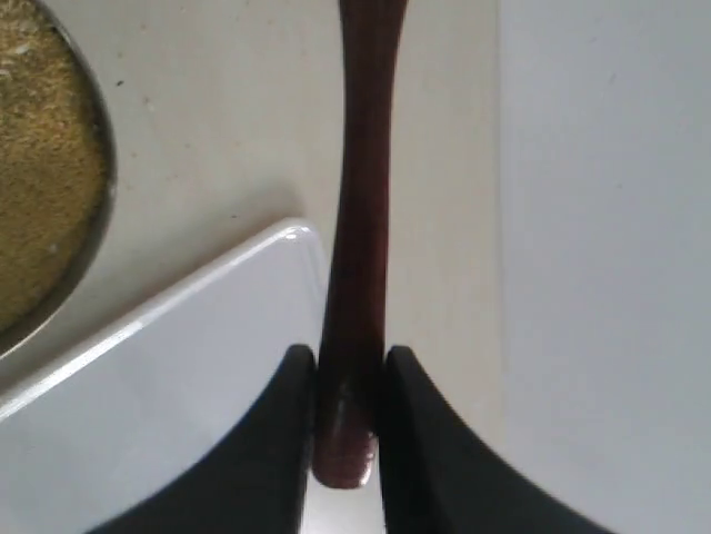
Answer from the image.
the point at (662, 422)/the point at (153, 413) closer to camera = point at (153, 413)
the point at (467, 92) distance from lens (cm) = 50.3
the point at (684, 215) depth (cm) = 46.2
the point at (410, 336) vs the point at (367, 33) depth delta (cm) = 45.4
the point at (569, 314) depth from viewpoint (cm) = 61.6
